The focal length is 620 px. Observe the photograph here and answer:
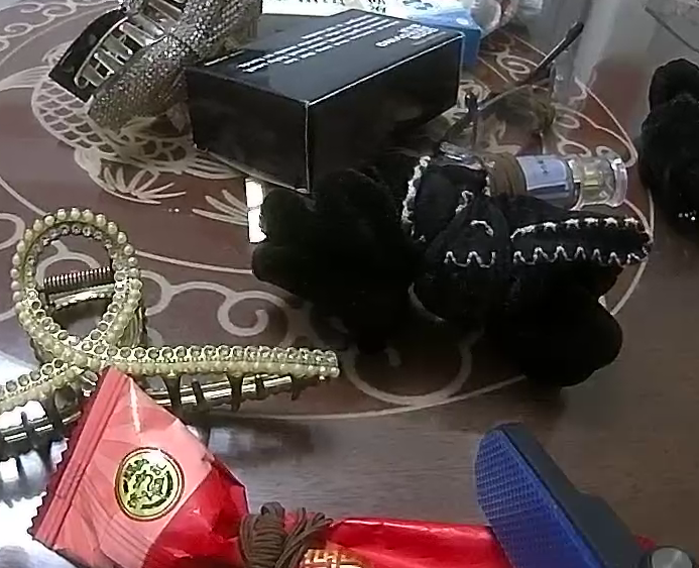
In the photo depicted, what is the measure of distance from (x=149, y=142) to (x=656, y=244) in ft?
0.682

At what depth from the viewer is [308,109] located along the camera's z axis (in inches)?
7.06

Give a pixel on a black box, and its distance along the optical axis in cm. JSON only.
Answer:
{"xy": [329, 97], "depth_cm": 18.4}

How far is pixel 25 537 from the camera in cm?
11.8

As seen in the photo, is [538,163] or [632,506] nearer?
[632,506]

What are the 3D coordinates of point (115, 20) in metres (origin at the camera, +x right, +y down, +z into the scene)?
(-0.089, -0.104, 0.216)

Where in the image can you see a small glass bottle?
(571, 178)

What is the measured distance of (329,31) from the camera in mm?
235

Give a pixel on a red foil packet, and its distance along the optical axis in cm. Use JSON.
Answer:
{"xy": [309, 546], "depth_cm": 10.9}

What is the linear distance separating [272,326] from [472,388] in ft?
0.194

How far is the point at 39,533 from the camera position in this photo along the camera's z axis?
11.4 cm

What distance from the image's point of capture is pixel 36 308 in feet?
0.430

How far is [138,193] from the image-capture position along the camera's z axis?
202mm

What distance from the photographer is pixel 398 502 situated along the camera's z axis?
14.3 cm

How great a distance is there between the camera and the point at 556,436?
16.5 cm

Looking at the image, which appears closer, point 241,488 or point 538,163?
point 241,488

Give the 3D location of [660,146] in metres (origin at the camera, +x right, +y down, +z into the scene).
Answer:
(0.140, -0.056, 0.246)

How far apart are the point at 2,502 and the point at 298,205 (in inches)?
4.04

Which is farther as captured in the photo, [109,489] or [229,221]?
[229,221]

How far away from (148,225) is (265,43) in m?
0.084
